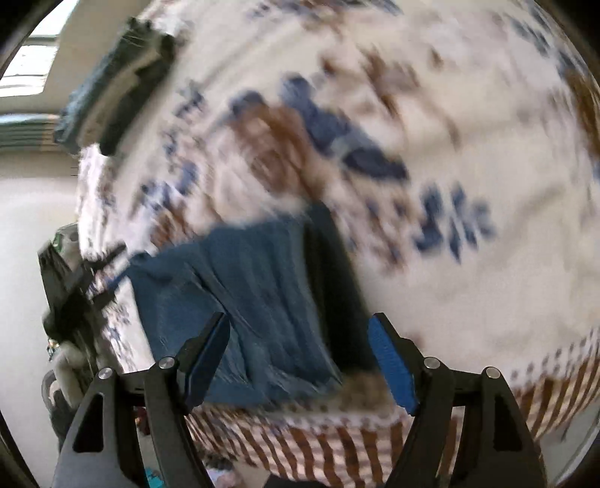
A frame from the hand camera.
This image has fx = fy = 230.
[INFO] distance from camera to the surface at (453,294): 142 mm
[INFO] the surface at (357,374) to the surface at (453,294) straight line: 107 mm
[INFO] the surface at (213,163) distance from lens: 257 mm
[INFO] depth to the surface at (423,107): 130 mm
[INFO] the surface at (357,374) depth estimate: 182 mm
